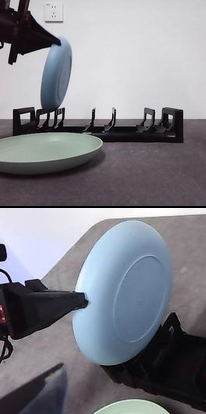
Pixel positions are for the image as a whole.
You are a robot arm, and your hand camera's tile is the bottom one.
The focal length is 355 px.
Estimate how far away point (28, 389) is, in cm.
10.4
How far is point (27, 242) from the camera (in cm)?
143.1
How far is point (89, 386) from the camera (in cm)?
63.4
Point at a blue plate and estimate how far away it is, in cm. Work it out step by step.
Location: (127, 290)
Edge pixels: (104, 365), (140, 221)
Size in pixels = sqrt((140 - 104)^2 + (365 - 221)^2) = 148 px
Actual size ≈ 18.8 cm
Distance from the camera = focal length * actual size / size in pixels = 355 * 18.8 / 148 = 45.1 cm
